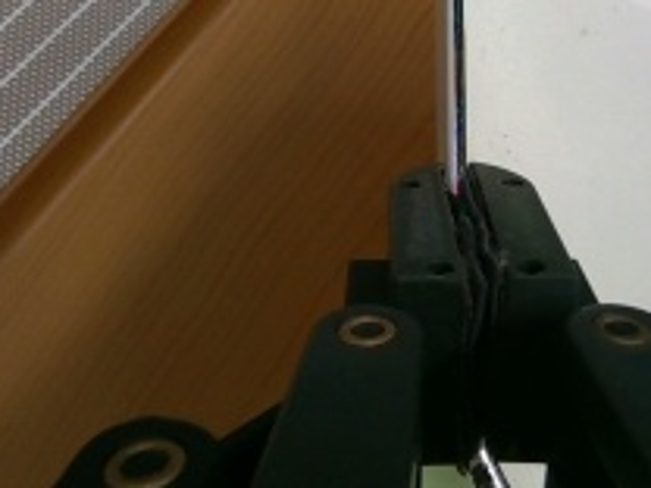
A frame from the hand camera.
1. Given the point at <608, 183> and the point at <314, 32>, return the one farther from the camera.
The point at <314, 32>.
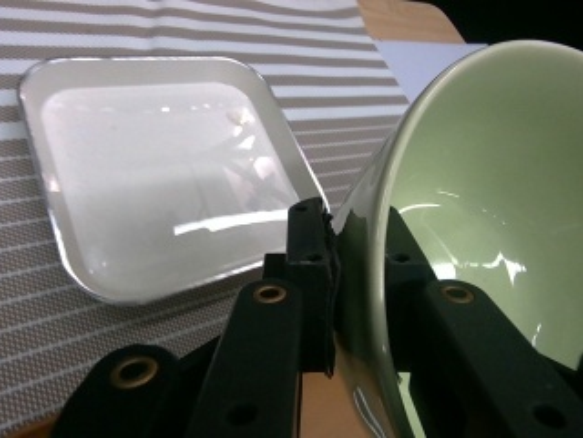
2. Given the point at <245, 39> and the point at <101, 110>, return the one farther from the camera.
The point at <245, 39>.
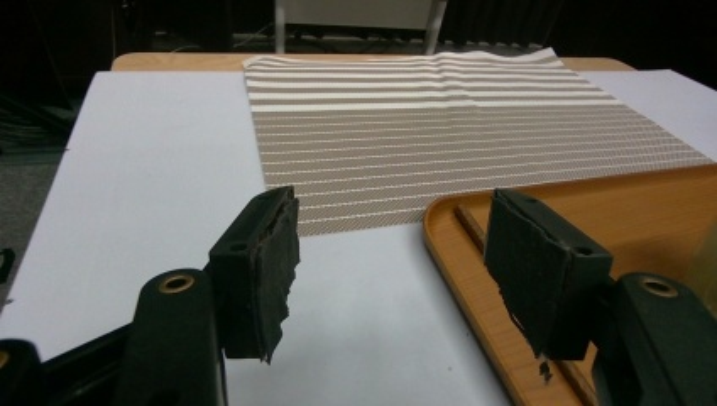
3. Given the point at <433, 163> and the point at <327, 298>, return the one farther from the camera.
The point at <433, 163>.
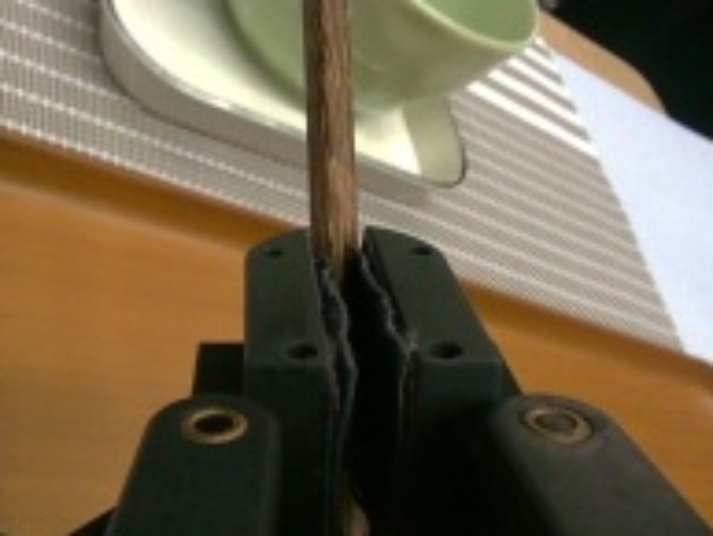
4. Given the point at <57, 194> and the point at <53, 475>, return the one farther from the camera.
The point at <57, 194>.
